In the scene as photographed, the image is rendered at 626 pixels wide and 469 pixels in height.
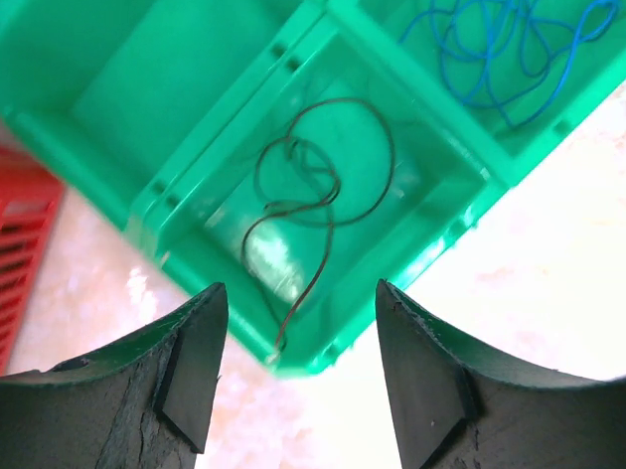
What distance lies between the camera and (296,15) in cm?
18.0

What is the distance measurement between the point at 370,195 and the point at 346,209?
1.9 centimetres

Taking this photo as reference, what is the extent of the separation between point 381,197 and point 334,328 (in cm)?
9.9

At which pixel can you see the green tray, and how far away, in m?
[143, 104], 0.264 m

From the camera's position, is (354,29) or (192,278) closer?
(354,29)

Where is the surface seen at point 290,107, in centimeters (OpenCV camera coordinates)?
(-1.3, -7.1, 22.0)

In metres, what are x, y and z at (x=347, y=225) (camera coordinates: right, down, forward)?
(0.023, -0.006, 0.267)

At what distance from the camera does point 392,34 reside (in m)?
0.247

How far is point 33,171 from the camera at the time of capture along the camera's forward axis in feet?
0.789

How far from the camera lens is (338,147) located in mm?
260

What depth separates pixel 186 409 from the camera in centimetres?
9.5

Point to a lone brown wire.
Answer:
(326, 249)

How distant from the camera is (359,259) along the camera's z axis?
270 millimetres

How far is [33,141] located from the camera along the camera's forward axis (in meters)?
0.234

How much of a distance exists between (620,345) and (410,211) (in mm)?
177

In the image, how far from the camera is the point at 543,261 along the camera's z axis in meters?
0.266

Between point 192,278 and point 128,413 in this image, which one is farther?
point 192,278

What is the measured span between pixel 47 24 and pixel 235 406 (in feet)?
0.891

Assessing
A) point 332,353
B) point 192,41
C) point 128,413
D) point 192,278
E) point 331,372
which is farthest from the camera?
point 331,372
